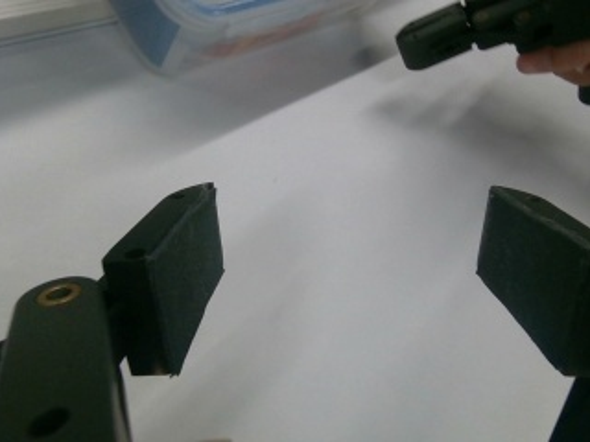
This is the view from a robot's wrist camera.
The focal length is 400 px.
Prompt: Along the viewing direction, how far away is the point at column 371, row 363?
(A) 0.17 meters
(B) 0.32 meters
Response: A

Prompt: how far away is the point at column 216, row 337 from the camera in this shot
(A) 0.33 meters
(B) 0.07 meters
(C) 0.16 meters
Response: C

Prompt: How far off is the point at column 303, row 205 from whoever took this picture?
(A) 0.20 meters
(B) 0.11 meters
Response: A

